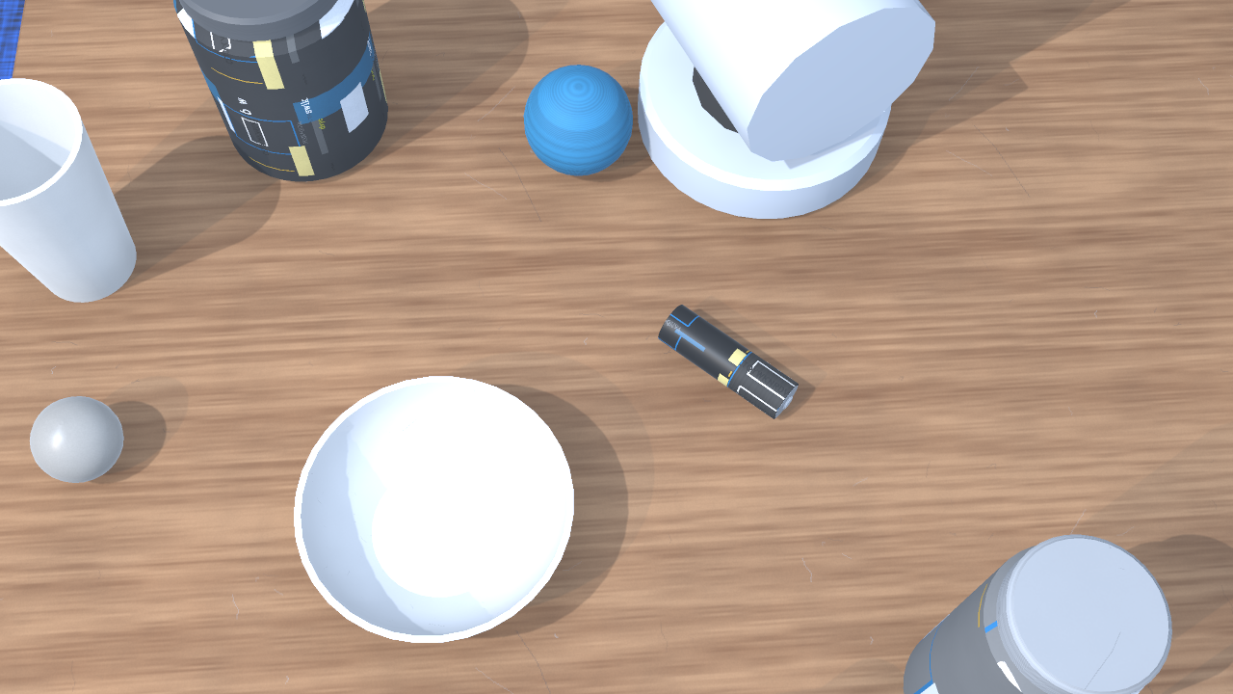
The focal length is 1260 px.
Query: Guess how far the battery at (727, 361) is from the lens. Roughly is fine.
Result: Roughly 61 cm
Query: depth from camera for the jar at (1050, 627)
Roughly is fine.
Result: Roughly 42 cm
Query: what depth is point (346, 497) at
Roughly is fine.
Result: Roughly 58 cm
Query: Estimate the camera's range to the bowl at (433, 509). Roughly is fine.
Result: Roughly 59 cm
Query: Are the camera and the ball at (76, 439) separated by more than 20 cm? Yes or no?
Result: Yes
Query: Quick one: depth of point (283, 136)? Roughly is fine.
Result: Roughly 63 cm
